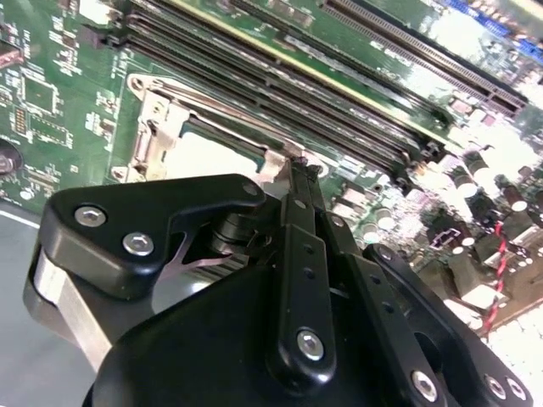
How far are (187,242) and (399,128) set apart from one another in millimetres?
103

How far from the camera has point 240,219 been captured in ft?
0.36

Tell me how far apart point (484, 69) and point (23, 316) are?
25.2cm

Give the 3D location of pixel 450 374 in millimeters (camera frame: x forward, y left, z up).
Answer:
(87, -47, -45)

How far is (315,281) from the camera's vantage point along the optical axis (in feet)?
0.27

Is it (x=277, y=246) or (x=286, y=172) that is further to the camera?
(x=286, y=172)

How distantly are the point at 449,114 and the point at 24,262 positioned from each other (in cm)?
23.8

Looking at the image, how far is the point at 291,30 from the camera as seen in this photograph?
0.416 ft

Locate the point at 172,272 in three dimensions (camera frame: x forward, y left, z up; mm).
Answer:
(96, 28, -20)

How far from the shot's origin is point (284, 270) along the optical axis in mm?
81

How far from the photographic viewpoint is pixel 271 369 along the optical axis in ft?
0.20

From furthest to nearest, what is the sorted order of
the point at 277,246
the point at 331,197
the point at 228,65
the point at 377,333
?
the point at 331,197, the point at 228,65, the point at 277,246, the point at 377,333

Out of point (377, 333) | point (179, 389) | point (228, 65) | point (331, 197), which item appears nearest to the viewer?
point (179, 389)

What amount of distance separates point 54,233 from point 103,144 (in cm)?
12.2

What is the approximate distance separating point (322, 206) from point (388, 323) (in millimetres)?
64

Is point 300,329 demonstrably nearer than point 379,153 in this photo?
Yes

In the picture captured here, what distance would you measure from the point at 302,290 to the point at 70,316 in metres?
0.05

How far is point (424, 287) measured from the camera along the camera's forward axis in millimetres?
108

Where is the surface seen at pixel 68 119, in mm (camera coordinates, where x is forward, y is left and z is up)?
(170, 103, 42)

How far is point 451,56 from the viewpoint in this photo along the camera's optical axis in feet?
0.41

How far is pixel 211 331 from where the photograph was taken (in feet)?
0.21

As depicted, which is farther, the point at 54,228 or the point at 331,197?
the point at 331,197

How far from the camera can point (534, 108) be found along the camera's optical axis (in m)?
0.14
